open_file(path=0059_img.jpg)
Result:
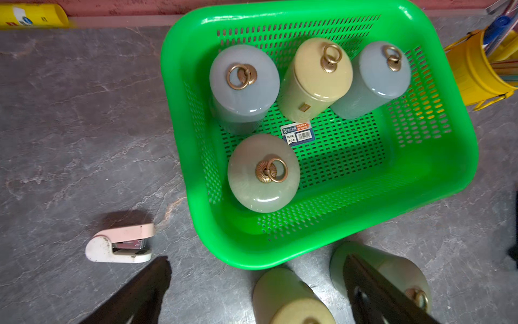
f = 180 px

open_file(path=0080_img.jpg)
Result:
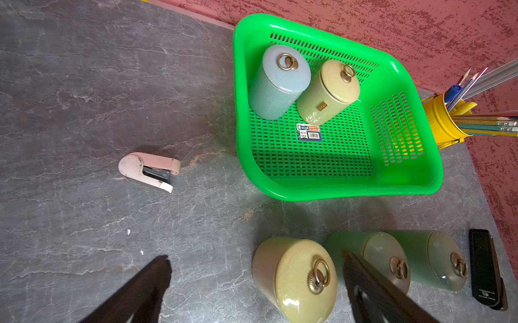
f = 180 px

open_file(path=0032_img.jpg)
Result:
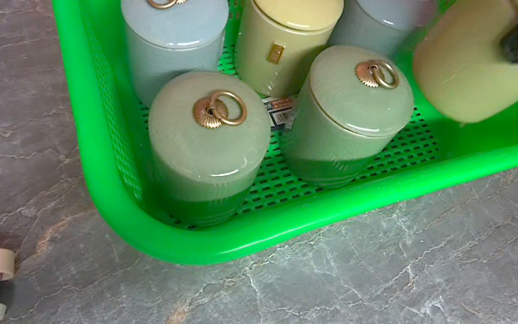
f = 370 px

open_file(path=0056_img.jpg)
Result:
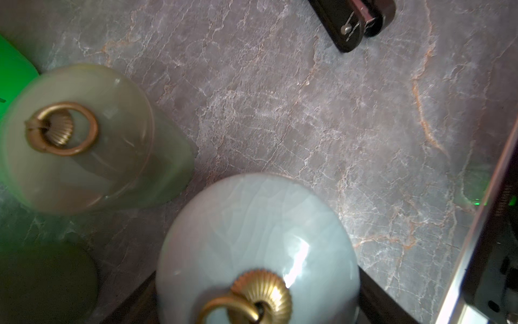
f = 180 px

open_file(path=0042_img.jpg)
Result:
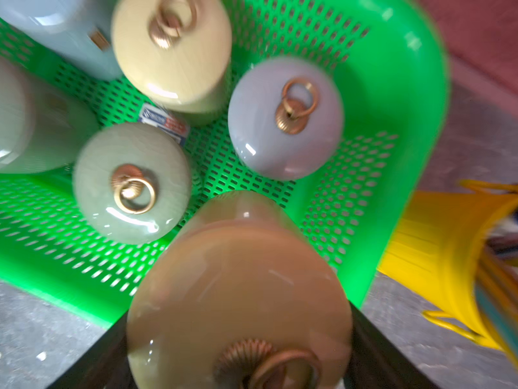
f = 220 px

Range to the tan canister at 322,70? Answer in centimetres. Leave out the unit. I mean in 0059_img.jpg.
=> 21.7
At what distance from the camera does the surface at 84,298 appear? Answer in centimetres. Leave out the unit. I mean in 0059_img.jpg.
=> 22.1
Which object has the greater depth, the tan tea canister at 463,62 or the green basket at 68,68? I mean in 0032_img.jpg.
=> tan tea canister
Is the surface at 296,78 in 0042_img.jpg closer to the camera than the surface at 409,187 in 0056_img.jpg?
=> Yes
